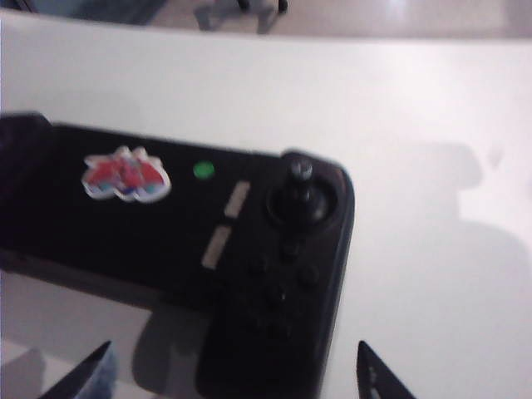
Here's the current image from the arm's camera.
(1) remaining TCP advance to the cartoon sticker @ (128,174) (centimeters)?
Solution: 10.1
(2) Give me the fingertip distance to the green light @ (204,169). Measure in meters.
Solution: 0.104
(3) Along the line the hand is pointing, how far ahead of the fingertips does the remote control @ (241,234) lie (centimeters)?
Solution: 5.6
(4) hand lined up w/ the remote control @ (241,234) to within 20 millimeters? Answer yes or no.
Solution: Yes.
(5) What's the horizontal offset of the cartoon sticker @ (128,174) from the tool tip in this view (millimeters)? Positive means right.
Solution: -63
